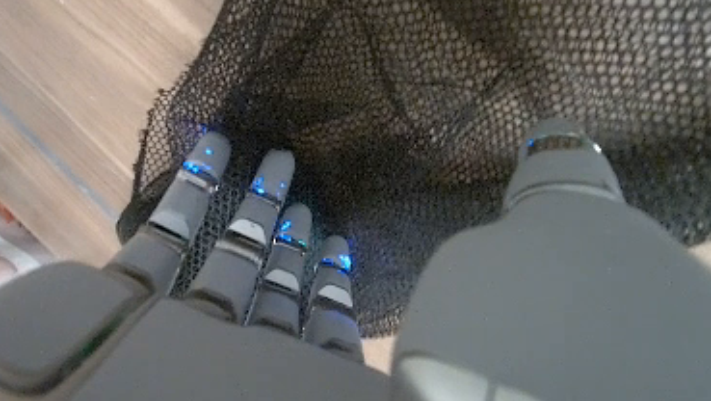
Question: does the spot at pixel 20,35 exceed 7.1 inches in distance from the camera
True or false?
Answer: true

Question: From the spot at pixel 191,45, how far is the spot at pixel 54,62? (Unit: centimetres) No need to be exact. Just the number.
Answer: 18

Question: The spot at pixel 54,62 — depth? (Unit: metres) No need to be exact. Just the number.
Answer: 0.34

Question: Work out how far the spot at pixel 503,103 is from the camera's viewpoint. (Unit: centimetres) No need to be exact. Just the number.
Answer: 13

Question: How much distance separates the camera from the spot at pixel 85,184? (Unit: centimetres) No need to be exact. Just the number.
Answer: 42

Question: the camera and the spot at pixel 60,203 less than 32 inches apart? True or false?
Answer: true

